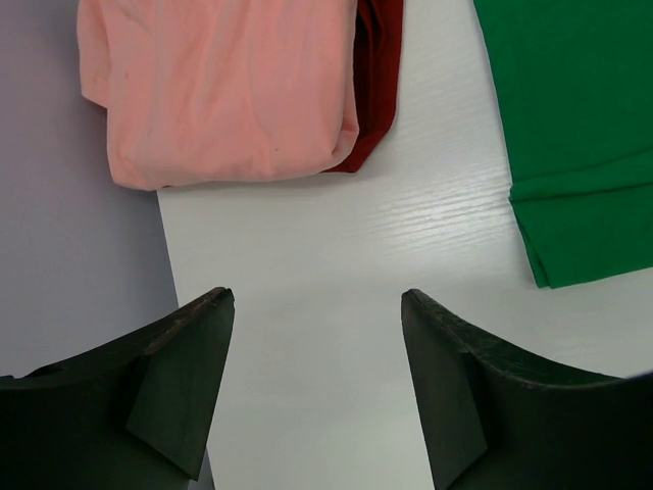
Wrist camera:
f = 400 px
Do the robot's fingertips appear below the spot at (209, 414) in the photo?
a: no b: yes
a

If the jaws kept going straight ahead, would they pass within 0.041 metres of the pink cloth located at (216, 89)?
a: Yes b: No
b

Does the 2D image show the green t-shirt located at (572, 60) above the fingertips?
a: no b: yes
b

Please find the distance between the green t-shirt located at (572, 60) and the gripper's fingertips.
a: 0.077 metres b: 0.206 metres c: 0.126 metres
b

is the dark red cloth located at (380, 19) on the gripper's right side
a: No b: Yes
b

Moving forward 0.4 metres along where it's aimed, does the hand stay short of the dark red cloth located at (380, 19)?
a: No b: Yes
a

